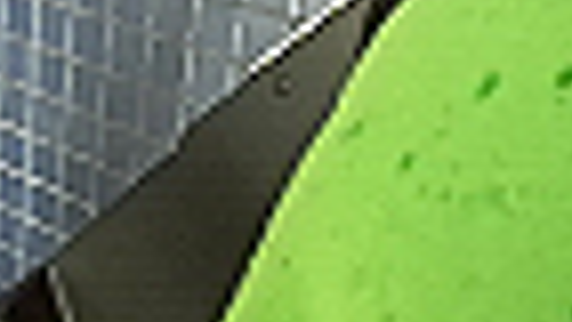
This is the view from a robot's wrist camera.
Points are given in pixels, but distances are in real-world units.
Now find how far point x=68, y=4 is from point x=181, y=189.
About 45.6 cm apart.
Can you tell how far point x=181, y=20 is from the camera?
Point x=181, y=20 sits about 70.2 cm away.
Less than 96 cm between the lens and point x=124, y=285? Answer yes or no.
Yes.
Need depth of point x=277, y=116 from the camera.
34.6 cm.
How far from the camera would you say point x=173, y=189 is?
Roughly 44.3 cm from the viewpoint.
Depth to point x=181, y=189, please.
Estimated at 39.1 cm.
